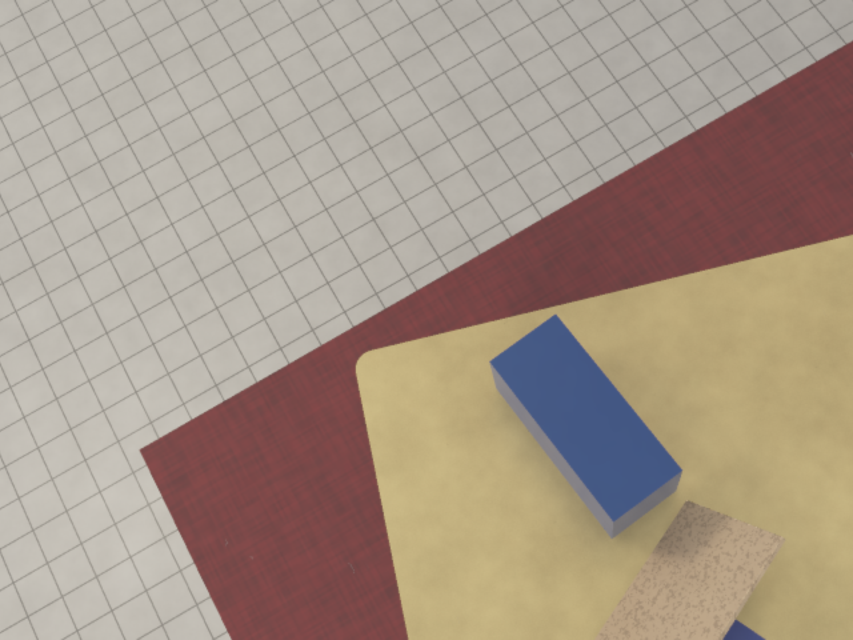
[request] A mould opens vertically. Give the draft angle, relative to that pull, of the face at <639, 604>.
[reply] approximately 44 degrees
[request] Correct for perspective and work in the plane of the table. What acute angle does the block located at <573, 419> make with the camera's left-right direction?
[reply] approximately 55 degrees
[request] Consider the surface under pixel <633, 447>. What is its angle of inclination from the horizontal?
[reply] approximately 0 degrees
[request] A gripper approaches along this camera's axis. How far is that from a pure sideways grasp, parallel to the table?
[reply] approximately 69 degrees
